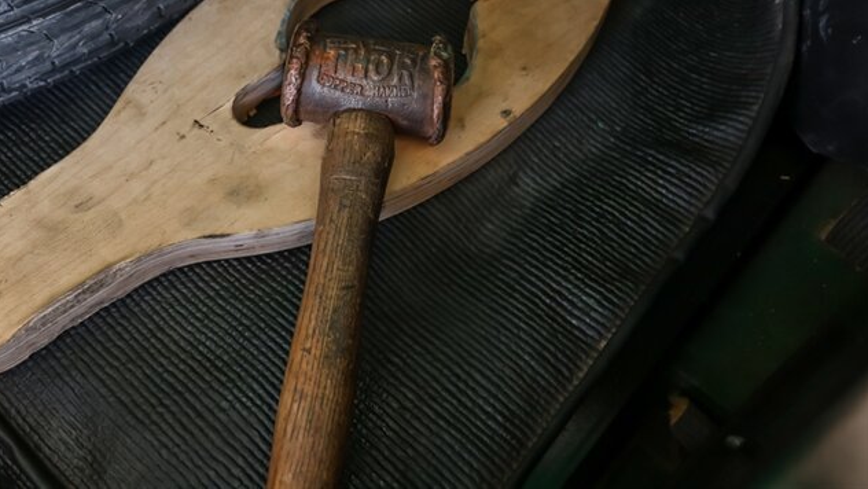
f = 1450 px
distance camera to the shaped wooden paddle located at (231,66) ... 0.855 m.
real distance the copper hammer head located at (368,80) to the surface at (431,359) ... 0.156 m.
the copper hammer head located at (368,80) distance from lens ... 0.790 m.
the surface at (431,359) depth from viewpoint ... 0.791 m.
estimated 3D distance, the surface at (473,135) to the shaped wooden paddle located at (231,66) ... 0.147 m.
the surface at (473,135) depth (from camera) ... 0.832 m.
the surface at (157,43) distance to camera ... 0.892 m.
